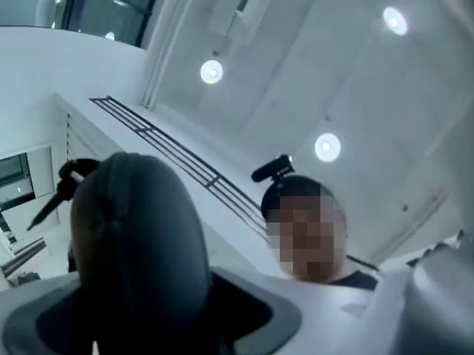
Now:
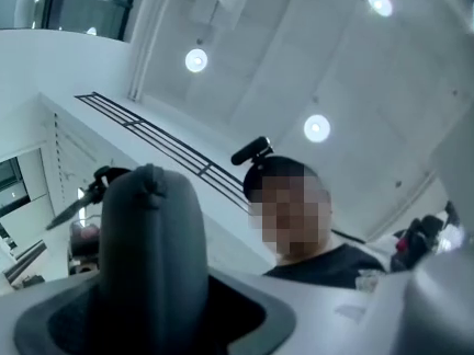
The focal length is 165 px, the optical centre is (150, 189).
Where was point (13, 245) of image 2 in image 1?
[13, 240]
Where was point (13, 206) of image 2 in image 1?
[18, 201]
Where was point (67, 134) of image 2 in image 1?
[78, 135]
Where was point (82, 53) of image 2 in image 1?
[100, 56]
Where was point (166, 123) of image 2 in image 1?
[177, 132]
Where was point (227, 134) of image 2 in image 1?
[238, 147]
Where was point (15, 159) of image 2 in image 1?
[25, 155]
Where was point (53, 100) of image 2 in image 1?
[67, 100]
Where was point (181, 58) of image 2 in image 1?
[197, 69]
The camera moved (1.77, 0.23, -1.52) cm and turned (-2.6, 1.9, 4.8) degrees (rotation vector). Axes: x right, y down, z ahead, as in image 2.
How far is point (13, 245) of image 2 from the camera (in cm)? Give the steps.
Match in image 1: (13, 240)
Lens distortion: too large to triangulate
Estimated depth ≈ 367.4 cm
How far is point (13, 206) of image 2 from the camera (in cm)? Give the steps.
Match in image 1: (18, 201)
Lens distortion: too large to triangulate
Estimated depth ≈ 341.0 cm
